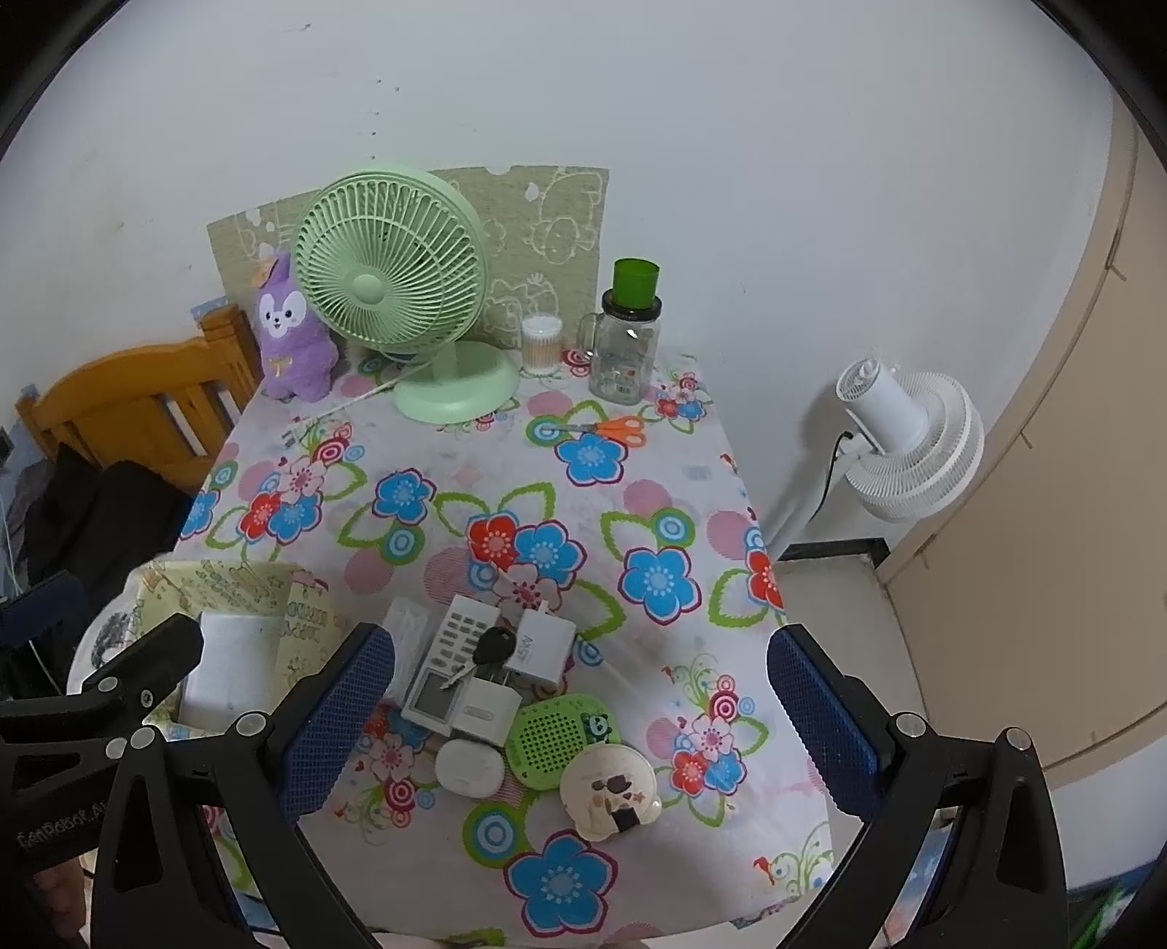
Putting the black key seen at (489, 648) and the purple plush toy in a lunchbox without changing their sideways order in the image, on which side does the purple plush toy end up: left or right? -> left
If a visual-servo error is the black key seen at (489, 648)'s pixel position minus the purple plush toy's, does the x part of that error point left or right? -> right
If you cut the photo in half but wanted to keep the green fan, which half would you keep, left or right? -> left
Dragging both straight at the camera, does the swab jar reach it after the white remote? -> yes
